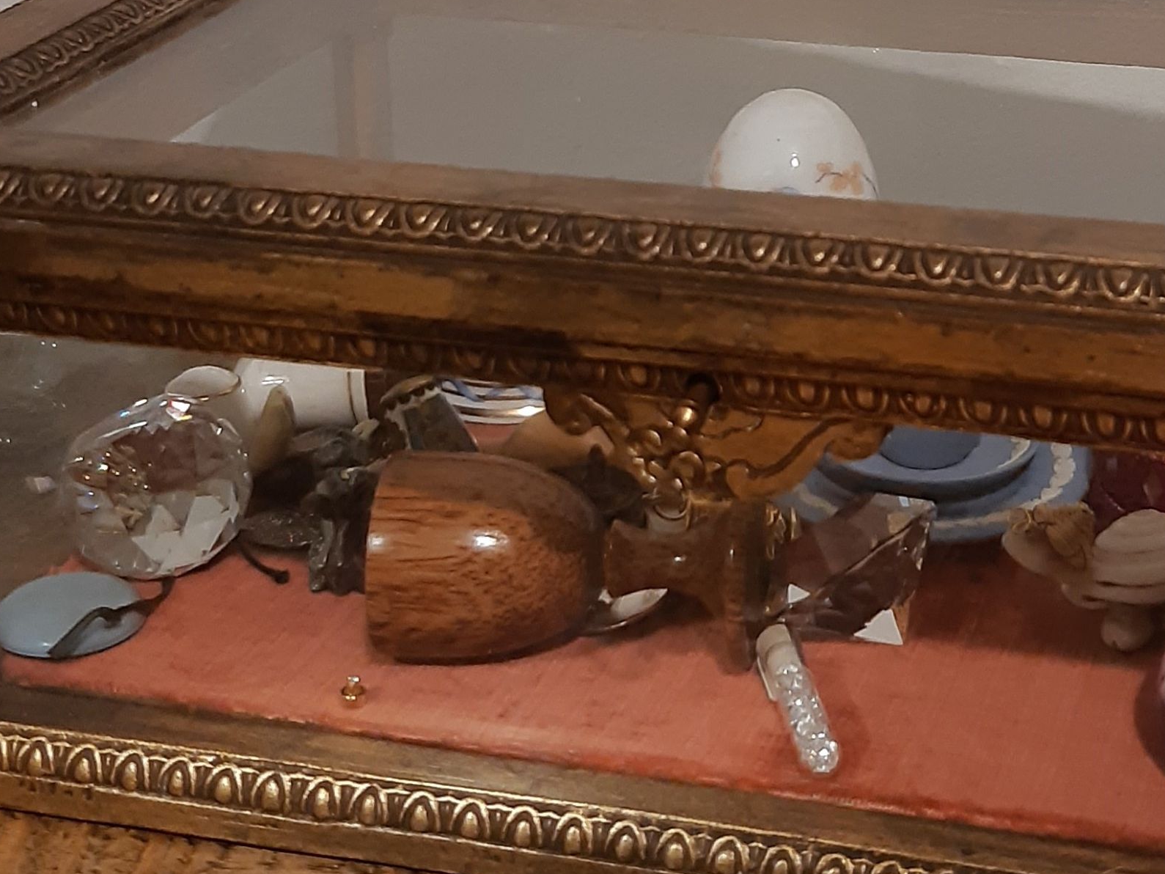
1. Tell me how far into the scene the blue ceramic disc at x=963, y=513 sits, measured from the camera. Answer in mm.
907 millimeters
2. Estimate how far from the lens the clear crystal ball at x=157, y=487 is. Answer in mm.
909 millimeters
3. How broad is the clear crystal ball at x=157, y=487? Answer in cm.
4.8 centimeters
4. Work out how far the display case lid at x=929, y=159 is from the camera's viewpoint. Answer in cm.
86.5 centimeters
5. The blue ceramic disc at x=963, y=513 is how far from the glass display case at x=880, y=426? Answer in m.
0.130 meters
